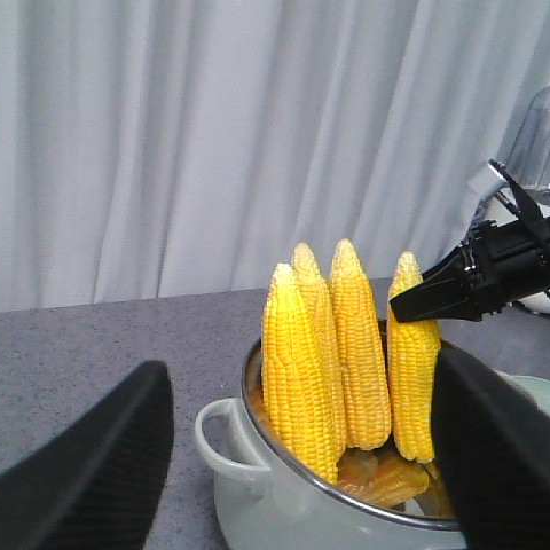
Estimate the distance between the fingertips and the corn at pixel 353,303. In millimeters, please. Roughly is fine. approximately 373 mm
